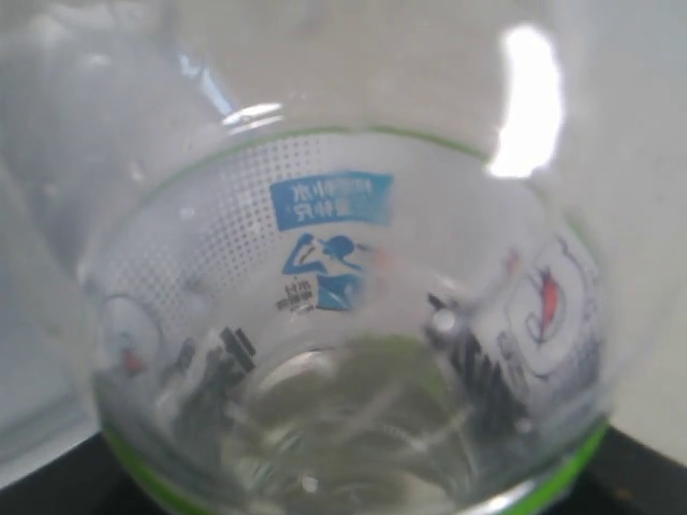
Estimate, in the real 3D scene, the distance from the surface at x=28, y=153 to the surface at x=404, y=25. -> 0.228 m
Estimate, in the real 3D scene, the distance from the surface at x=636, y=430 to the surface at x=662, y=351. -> 0.046 m
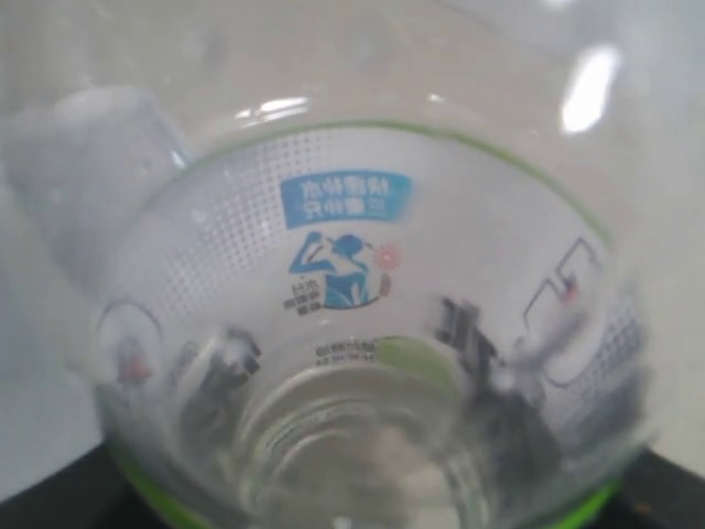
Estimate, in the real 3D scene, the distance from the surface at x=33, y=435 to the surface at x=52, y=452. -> 0.010 m
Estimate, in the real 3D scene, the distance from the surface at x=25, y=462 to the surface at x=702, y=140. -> 0.385 m
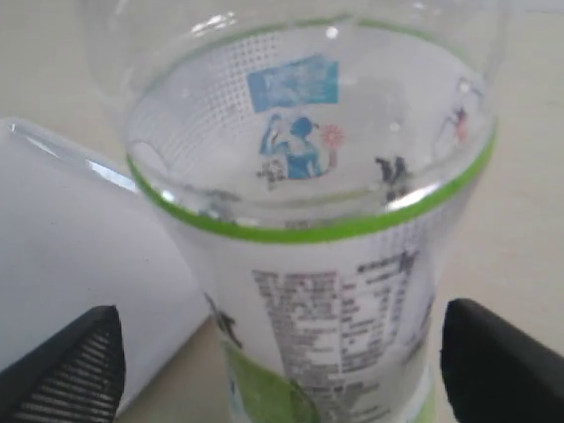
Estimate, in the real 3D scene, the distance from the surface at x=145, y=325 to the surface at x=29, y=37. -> 0.314 m
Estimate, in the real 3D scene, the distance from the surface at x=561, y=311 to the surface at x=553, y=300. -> 0.006 m
